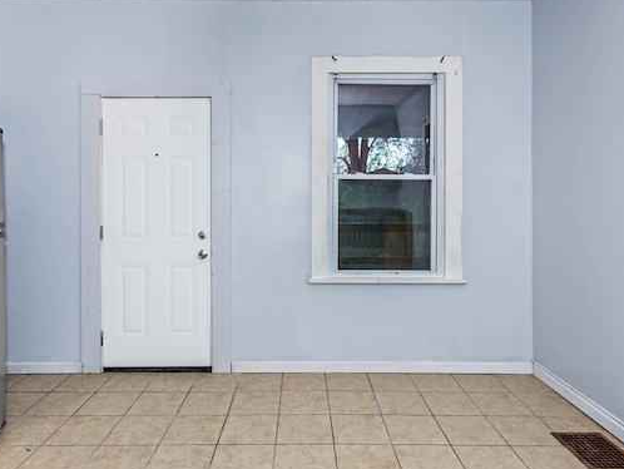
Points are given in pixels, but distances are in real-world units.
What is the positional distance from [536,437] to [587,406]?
1.77ft

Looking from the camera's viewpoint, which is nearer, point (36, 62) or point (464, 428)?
point (464, 428)

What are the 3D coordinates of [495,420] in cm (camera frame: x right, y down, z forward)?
(107, 110, 292)

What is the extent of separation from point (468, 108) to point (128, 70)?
2.55 m

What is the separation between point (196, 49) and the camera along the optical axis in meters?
3.69

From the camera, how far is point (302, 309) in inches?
147

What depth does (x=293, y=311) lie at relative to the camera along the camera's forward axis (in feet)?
12.2

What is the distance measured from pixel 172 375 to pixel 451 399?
6.54 ft

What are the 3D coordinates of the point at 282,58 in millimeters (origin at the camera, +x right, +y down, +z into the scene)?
(-225, -1308, 3720)

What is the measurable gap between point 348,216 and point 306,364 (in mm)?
1175

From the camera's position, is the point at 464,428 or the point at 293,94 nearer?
the point at 464,428

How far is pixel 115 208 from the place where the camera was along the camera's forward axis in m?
3.66

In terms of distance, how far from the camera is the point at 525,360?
379 centimetres

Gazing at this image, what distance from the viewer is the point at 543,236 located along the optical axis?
3.63 meters

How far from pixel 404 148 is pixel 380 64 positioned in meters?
0.64

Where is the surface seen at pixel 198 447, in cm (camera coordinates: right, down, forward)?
(-59, 111, 248)

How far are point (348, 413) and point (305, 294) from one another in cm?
103

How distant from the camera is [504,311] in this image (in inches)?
149

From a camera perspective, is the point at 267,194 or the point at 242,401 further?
the point at 267,194

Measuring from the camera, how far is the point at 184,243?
3.69m

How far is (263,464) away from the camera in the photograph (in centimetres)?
232
